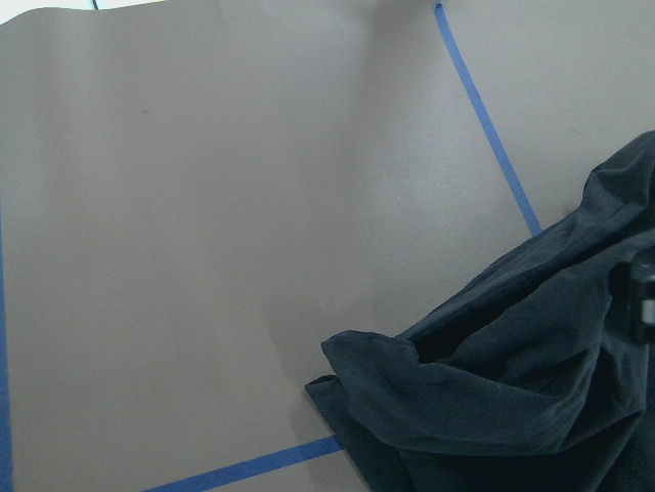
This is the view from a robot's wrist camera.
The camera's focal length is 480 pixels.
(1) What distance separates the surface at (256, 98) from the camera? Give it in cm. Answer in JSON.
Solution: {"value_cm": 40.5}
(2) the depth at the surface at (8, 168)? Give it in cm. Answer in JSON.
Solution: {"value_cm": 36.7}
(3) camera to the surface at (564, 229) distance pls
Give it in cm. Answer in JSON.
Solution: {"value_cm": 32.1}
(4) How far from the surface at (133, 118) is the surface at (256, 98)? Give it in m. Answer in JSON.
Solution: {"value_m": 0.102}
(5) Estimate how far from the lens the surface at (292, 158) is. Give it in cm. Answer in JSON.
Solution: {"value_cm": 38.7}
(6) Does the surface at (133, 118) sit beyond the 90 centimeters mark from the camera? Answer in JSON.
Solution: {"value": false}
